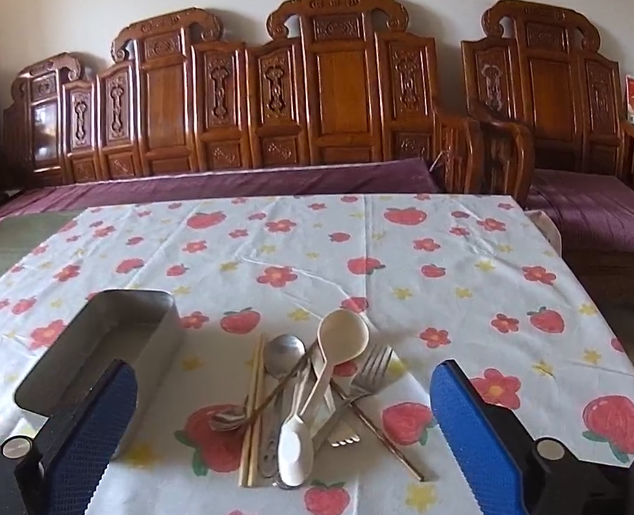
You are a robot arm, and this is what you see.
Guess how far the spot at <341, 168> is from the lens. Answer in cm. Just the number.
134.5
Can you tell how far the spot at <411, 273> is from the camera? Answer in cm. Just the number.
55.1
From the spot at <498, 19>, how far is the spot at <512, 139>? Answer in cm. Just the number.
68.9
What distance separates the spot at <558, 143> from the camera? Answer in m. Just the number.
1.265
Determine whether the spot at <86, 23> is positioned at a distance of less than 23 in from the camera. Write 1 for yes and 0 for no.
0
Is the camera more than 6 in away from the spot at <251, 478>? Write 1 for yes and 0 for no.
1
